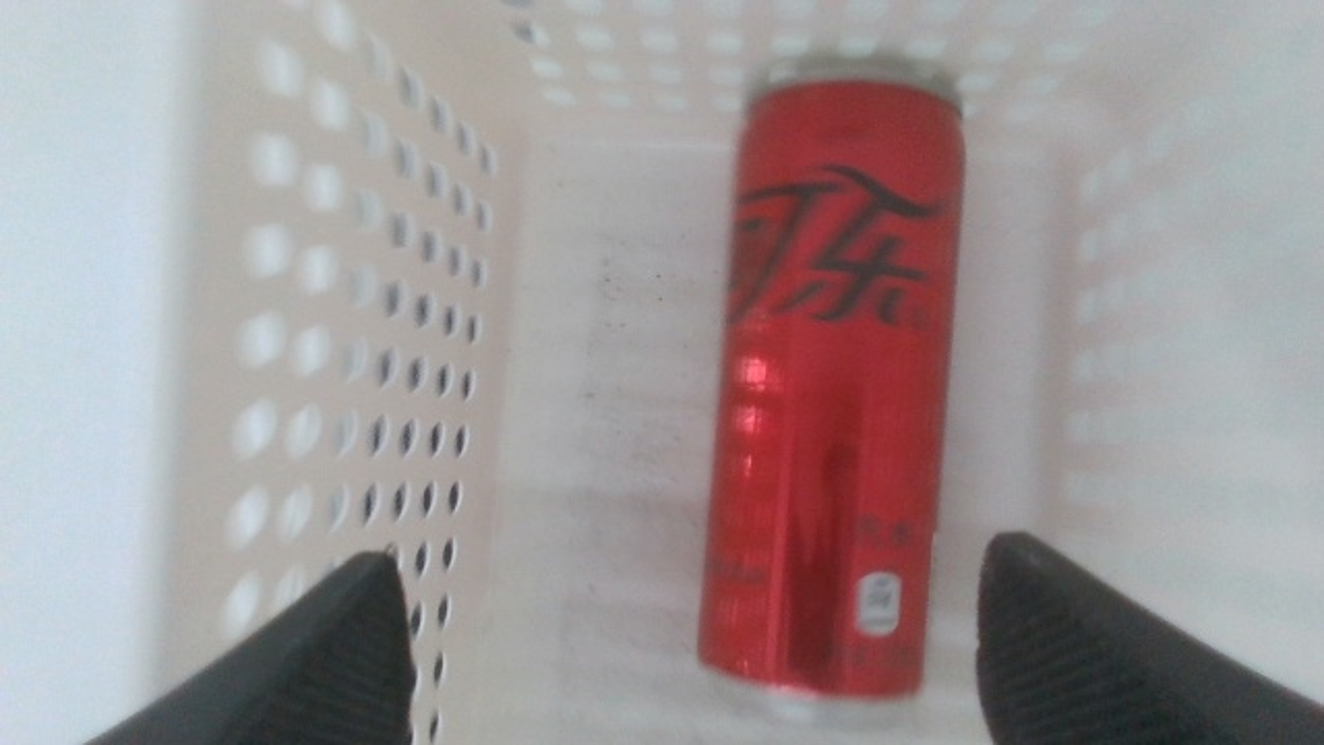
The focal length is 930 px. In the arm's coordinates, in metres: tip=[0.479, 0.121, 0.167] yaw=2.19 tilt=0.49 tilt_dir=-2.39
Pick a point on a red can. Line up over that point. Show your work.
Red can: at (853, 152)
Going straight down, the gripper lands at: (720, 542)
Error right in the image ≈ 0.035 m
Error up in the image ≈ 0.088 m
Image right, in the arm's axes = (cos(yaw), sin(yaw)) = (cos(2.19), sin(2.19)) = (-0.580, 0.814)
Image up, in the arm's axes = (-sin(yaw), cos(yaw)) = (-0.814, -0.580)
Move = error right · image right + error up · image up = 0.035 · (-0.580, 0.814) + 0.088 · (-0.814, -0.580) = (-0.092, -0.023) m
Target = tip + move = (0.479, 0.121) + (-0.092, -0.023) = (0.387, 0.098) m
Length of the move = √((-0.092)² + (-0.023)²) = 0.095 m
Lined up before the move (within 0.02 m)? 0.095 ≥ 0.02, so no
